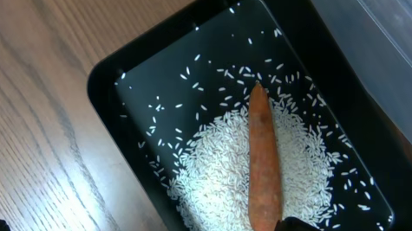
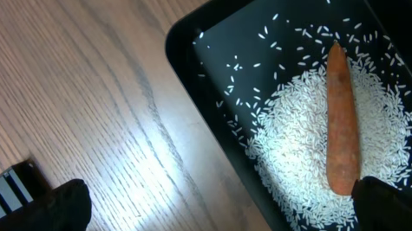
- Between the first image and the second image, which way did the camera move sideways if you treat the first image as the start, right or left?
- left
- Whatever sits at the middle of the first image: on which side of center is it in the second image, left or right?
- right
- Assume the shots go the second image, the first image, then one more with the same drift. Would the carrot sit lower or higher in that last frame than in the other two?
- lower
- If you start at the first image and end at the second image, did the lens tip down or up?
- down
